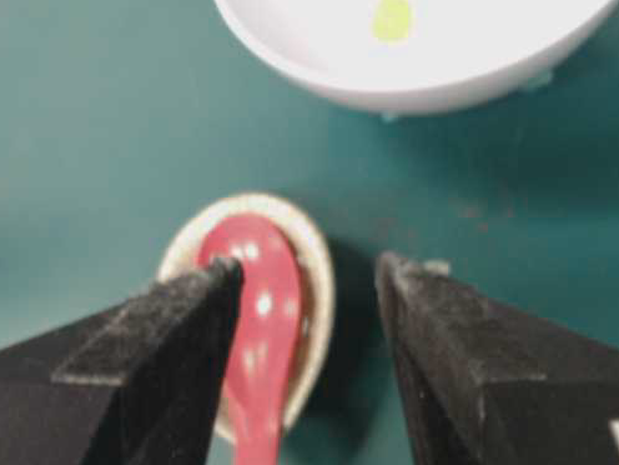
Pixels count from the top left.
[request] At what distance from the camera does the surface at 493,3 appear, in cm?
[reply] 32.3
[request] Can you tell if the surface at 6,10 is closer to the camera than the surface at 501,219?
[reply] No.
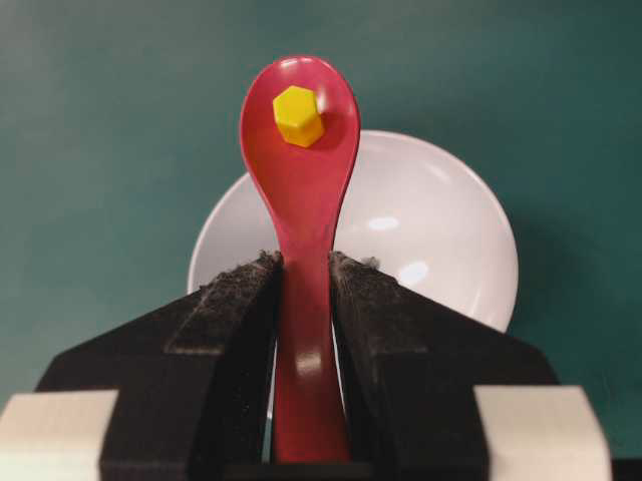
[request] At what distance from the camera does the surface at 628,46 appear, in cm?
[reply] 42.3
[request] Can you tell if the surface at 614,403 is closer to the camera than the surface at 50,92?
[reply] Yes.
